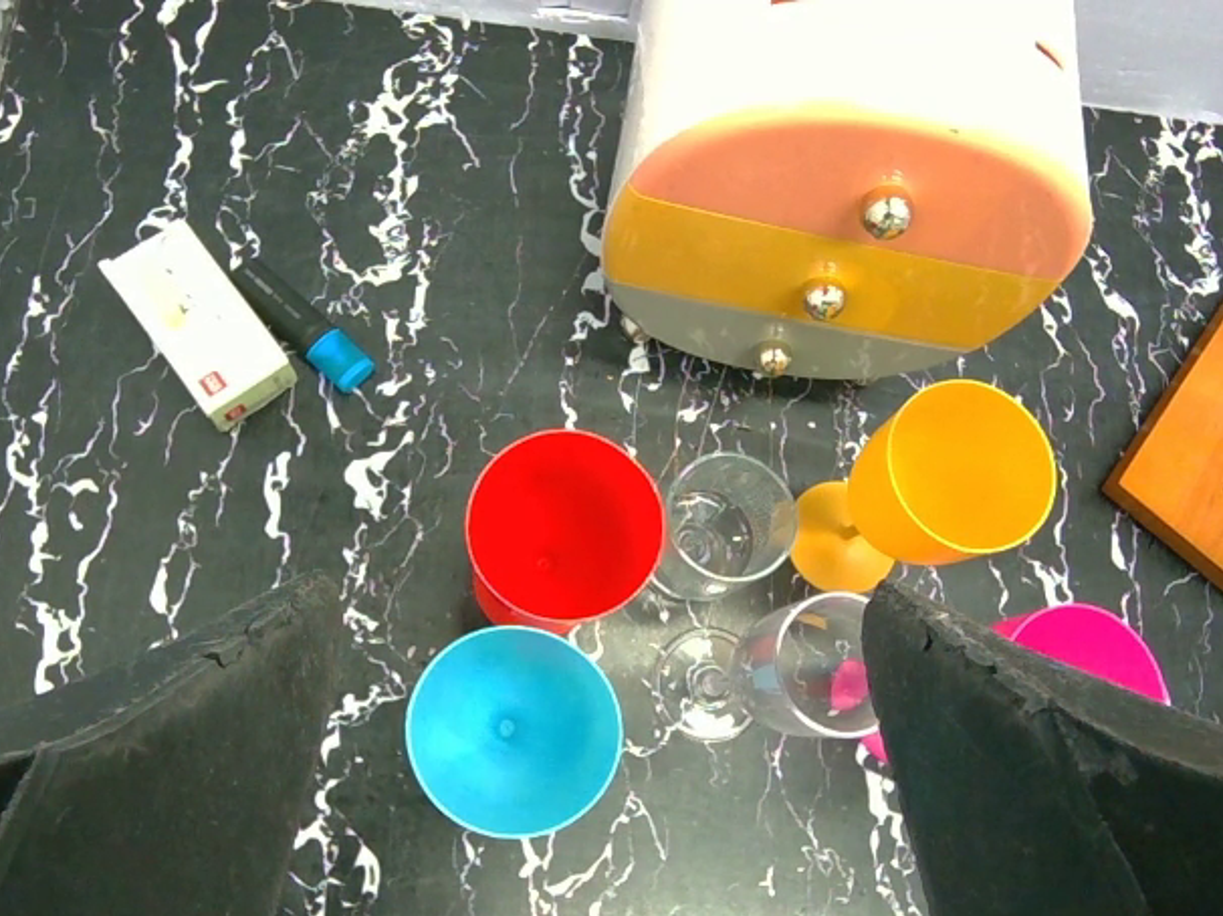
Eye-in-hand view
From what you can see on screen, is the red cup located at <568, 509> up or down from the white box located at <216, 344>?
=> down
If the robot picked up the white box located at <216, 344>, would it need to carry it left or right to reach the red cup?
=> right
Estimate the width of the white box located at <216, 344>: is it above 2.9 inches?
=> no
